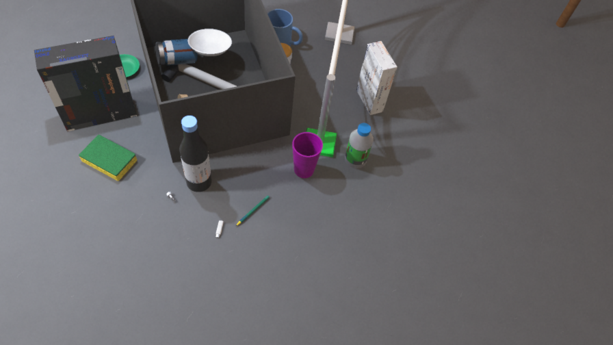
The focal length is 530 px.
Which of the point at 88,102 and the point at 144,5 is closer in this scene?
the point at 88,102

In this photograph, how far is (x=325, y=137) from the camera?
1.353m

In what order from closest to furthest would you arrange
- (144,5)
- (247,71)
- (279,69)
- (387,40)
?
(279,69) < (144,5) < (247,71) < (387,40)

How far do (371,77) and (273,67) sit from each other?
0.819 ft

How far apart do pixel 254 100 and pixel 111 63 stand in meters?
0.327

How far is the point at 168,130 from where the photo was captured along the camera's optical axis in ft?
3.897

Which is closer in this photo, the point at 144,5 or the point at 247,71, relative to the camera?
the point at 144,5

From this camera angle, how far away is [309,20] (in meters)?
1.604

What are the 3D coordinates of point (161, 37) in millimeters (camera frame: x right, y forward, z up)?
(-399, 1473, 373)

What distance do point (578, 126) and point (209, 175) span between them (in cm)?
100.6

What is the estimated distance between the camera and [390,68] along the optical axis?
1.285 m

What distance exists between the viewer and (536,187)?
52.89 inches

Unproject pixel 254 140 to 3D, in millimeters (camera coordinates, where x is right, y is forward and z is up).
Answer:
(-131, 1333, 79)

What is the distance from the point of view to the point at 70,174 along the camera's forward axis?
125.3 centimetres

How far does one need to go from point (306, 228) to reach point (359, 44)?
628 mm

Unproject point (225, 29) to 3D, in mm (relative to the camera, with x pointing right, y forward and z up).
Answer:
(-232, 1526, 410)

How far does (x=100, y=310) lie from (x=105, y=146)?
0.393 meters

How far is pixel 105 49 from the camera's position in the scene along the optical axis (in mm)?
1178

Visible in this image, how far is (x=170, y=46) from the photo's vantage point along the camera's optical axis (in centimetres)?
137.4

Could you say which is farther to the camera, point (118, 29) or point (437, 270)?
point (118, 29)

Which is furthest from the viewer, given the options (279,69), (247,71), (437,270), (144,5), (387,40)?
(387,40)

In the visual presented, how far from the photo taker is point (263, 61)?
1.431m

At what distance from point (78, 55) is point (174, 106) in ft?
0.811
